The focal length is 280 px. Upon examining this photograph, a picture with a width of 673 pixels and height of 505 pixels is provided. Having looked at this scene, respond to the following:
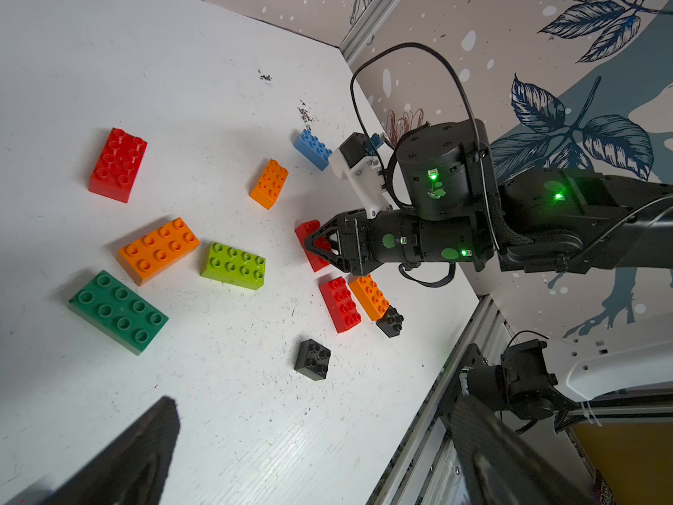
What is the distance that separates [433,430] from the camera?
0.435 meters

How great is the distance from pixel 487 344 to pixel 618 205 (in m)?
0.487

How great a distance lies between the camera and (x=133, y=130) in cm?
29.5

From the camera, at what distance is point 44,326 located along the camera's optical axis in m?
0.195

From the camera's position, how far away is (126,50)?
0.325 meters

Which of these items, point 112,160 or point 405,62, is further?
point 405,62

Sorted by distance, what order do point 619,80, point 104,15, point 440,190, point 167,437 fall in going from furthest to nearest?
point 619,80 → point 104,15 → point 440,190 → point 167,437

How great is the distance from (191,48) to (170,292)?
0.350m

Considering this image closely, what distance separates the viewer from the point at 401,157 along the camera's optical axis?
243mm

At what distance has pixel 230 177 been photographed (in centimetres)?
36.0

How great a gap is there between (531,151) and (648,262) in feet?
1.482

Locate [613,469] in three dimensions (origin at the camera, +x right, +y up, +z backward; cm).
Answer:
(63.3, -46.6, -71.7)

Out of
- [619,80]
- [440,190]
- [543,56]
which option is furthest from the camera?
[543,56]

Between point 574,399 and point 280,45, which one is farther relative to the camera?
point 280,45

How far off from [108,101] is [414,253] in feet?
1.191

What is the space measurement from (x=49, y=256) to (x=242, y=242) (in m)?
0.171

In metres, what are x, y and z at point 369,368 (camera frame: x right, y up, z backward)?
(0.043, -0.147, -0.396)

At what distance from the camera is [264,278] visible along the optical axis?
31.5cm

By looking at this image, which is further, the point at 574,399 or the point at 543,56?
the point at 543,56

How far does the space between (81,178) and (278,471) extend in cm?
31.5

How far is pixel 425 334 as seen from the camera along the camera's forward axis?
1.685 ft

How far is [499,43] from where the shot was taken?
1.971 ft

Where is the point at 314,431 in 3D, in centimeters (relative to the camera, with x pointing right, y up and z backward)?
(-2.5, -18.0, -30.9)
